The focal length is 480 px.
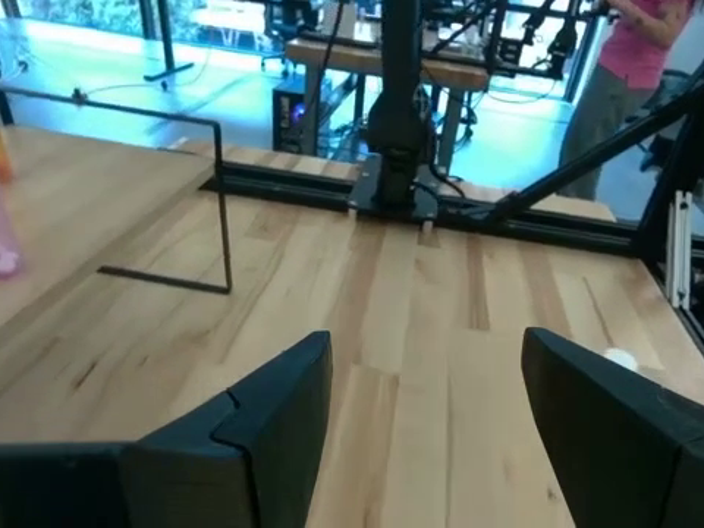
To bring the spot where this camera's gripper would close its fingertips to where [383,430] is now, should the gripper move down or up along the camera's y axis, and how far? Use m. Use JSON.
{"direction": "down", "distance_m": 0.113}

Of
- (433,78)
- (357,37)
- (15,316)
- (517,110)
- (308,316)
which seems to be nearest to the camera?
(15,316)

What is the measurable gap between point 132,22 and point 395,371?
4845mm

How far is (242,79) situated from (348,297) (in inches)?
159.86

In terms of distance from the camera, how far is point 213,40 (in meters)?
4.22

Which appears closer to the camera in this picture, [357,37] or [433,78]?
[433,78]

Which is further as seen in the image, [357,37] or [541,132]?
[541,132]

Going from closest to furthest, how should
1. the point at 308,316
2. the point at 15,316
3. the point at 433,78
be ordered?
the point at 15,316 → the point at 308,316 → the point at 433,78

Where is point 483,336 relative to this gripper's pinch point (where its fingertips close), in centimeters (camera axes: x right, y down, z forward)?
(11.9, 5.5, 37.5)

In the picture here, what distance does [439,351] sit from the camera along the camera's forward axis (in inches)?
18.08

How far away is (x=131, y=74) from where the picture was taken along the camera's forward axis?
12.863 ft

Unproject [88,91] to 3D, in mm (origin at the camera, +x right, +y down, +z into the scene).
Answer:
(-1870, -1229, 3501)

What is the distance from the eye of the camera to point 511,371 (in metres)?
0.44

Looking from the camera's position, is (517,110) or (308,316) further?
(517,110)

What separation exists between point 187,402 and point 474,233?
44.5 centimetres

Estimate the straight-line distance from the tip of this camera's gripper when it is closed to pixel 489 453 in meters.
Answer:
0.30

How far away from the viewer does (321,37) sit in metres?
1.95

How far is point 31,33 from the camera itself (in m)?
4.63

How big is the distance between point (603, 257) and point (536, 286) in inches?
6.02

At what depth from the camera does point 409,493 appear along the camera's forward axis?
0.33 m

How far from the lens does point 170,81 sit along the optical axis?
3.87 metres

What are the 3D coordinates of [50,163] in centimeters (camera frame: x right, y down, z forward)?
(-23.8, -8.0, 39.1)

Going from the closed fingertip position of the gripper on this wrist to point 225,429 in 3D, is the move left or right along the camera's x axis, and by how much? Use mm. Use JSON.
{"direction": "left", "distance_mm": 34}

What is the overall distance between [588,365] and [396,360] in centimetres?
37.2

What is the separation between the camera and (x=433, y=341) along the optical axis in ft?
1.55

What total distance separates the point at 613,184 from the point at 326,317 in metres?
2.66

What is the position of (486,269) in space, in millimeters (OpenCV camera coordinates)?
(171, 7, 593)
